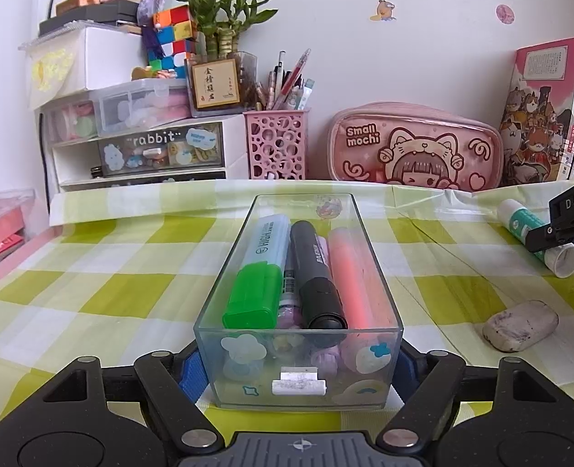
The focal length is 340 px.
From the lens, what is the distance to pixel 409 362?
0.102 meters

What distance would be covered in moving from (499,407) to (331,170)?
36.0 centimetres

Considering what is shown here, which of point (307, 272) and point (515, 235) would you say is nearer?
point (307, 272)

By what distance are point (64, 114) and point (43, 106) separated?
34 millimetres

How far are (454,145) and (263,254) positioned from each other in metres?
0.301

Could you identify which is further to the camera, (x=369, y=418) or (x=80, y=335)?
(x=80, y=335)

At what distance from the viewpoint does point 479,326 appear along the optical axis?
0.168 meters

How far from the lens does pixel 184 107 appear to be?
1.318ft

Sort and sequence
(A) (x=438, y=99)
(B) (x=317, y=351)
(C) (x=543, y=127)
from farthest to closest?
(A) (x=438, y=99) → (C) (x=543, y=127) → (B) (x=317, y=351)

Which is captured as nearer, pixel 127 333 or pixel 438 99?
pixel 127 333

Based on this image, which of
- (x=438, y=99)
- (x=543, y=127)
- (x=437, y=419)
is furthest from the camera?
(x=438, y=99)

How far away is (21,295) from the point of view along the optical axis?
0.708 ft

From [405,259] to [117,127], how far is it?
1.023 feet

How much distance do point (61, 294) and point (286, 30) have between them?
1.359 feet

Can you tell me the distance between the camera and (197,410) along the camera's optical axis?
0.068 m

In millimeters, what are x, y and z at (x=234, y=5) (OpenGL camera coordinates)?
(-73, 305, -379)

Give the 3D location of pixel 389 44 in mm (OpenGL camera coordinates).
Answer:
(138, 264, -406)

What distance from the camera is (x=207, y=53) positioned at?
38.9 centimetres

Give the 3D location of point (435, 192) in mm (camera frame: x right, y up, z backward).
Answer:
(161, 47, -348)

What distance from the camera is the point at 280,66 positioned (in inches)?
15.80

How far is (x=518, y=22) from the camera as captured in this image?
1.158ft

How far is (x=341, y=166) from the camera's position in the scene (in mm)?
395

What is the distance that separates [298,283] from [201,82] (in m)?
0.324
